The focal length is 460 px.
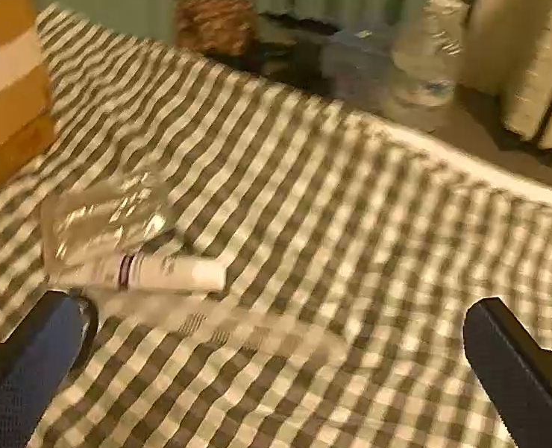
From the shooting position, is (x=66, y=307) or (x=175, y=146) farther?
(x=175, y=146)

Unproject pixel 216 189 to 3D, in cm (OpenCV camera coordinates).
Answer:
(-4.1, -2.4, 31.9)

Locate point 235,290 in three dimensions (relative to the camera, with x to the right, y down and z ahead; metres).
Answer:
(-0.024, 0.040, 0.276)

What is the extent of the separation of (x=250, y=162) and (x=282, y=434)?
19.2 centimetres

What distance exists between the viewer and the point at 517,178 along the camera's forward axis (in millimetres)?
361

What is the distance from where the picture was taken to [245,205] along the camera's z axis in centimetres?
31.5

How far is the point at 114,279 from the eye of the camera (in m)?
0.271

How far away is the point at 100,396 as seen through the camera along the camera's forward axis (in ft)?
0.739

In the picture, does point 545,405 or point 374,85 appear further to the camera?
point 374,85

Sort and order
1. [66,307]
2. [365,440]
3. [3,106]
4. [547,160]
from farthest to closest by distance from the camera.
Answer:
[547,160]
[3,106]
[365,440]
[66,307]

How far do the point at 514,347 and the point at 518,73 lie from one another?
1.609 meters

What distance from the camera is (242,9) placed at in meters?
1.547

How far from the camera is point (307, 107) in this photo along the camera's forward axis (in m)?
0.349

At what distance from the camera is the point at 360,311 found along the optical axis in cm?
27.1

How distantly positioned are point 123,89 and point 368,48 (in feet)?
3.863

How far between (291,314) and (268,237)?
0.189ft

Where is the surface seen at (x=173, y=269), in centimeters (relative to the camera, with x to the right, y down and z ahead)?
(-6.1, 2.8, 26.9)

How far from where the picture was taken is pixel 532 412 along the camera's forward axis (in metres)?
0.074

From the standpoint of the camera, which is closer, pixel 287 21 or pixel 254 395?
pixel 254 395

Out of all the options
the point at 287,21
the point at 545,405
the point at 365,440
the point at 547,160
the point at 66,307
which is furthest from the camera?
the point at 287,21

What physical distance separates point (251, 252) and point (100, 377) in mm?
122

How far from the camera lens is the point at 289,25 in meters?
1.806

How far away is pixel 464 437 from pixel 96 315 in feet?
0.717
